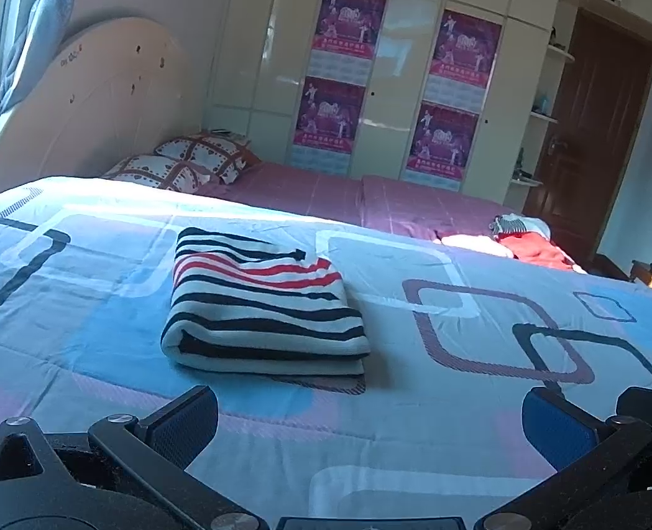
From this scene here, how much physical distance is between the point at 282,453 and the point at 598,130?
399.6 centimetres

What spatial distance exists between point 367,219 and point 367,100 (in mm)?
1384

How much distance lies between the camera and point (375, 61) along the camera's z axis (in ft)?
9.21

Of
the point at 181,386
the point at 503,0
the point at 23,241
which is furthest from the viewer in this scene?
the point at 503,0

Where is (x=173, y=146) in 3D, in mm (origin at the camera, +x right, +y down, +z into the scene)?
(-745, -568, 2114)

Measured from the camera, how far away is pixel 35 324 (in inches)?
18.05

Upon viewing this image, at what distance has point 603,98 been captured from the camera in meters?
3.22

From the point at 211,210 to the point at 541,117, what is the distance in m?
2.94

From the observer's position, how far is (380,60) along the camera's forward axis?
2.80 m

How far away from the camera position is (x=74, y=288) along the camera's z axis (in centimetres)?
54.3

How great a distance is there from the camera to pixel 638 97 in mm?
3169

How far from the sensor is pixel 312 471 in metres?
0.37

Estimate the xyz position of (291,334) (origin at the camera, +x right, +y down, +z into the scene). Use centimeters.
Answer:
(-3.7, 7.2, 48.2)

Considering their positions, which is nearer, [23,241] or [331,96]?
[23,241]

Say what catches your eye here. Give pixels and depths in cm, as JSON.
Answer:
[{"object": "blue patterned quilt", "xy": [61, 334], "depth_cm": 45.7}, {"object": "striped garment", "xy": [263, 313], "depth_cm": 49.3}]

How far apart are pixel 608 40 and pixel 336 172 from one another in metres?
2.55

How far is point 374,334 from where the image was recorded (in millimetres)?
594

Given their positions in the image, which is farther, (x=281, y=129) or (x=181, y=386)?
(x=281, y=129)
